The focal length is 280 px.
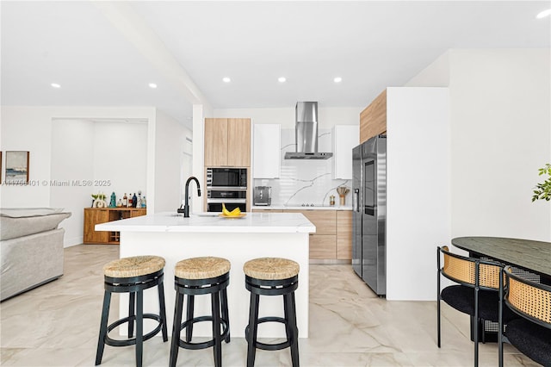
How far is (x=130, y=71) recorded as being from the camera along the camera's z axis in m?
3.63

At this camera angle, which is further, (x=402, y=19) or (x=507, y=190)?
(x=507, y=190)

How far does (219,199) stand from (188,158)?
3.49 m

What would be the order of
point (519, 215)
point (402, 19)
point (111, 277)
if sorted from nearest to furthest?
point (111, 277) < point (402, 19) < point (519, 215)

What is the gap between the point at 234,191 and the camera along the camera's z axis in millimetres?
4445

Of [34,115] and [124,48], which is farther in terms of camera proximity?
[34,115]

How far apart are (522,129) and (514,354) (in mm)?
2264

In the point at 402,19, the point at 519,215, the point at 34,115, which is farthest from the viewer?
the point at 34,115

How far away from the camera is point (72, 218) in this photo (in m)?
5.51

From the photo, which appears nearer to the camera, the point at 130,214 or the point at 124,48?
the point at 124,48

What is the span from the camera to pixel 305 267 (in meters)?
2.16

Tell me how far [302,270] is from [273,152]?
284cm

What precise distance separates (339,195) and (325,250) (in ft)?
3.50

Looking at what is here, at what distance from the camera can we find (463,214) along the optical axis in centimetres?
296

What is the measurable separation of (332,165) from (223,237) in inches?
127

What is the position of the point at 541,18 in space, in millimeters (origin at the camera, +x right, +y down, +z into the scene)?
(2400, -1490, 2506)

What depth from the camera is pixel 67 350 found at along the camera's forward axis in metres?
2.01

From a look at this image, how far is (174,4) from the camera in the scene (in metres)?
2.31

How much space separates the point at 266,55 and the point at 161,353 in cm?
303

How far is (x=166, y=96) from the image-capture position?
15.0 feet

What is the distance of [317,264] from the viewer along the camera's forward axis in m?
4.45

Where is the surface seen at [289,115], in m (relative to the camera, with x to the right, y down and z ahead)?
(0.26, -1.26, 5.16)

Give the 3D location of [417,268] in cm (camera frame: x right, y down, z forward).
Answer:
(155, 92, 301)
